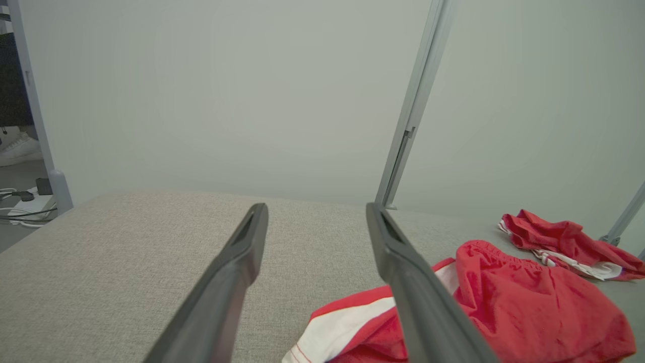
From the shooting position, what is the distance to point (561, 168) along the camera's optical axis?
2.587ft

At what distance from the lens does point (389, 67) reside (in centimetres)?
62.5

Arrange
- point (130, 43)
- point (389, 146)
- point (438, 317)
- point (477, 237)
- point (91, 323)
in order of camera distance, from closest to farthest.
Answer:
point (438, 317) → point (91, 323) → point (477, 237) → point (130, 43) → point (389, 146)

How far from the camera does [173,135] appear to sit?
622 mm

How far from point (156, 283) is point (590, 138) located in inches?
46.24

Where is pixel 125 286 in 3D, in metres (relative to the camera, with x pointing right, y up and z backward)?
(-0.188, -0.107, -0.235)

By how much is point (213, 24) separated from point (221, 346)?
638 mm

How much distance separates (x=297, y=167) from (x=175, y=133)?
1.052ft

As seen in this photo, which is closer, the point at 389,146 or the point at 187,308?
the point at 187,308

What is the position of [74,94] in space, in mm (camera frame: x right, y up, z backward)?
(-559, 188, -542)

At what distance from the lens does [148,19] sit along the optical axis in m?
0.510

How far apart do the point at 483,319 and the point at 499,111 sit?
2.289ft

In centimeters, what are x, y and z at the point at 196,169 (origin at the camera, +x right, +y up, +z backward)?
(-33.3, 1.9, -66.9)

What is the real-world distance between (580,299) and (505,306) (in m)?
0.076

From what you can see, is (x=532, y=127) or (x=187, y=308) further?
(x=532, y=127)

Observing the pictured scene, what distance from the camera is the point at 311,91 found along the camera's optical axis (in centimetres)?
62.3

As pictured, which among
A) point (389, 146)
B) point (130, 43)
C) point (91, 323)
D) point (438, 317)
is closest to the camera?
point (438, 317)

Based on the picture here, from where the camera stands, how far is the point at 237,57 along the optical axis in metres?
0.568

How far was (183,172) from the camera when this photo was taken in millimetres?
668

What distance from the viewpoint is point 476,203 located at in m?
0.823

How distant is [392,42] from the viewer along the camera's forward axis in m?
0.603

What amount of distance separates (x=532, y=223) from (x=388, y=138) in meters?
0.378
